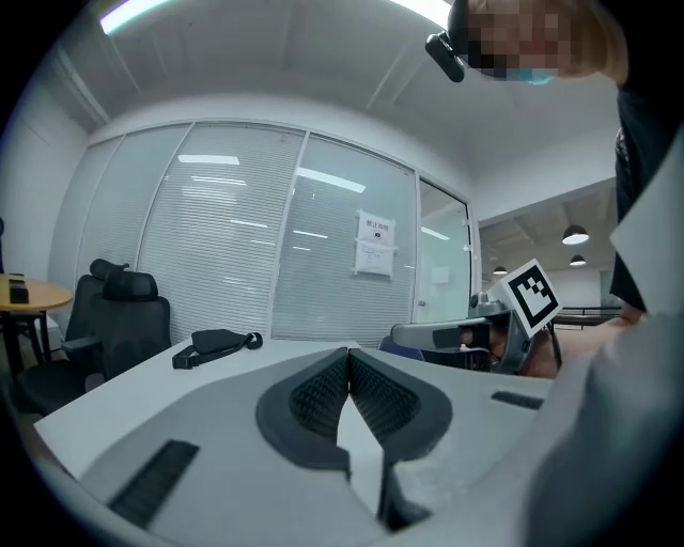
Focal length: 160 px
Seen from the camera, pixel column 327, row 333 lies at a depth of 103.3 cm.
The range from the camera to pixel column 201, row 203 is 83.2 cm.
Pixel column 485, row 214 lies at roughly 156.2 cm from the camera.
Pixel column 470, row 188 appears at a camera distance of 169.9 cm.
Along the camera's viewing axis, pixel column 282, row 346 is 82.2 cm out.
The range from the camera to pixel column 430, row 314 is 137.6 cm.
Measured from the camera, pixel column 220, row 360 is 52.4 cm away.
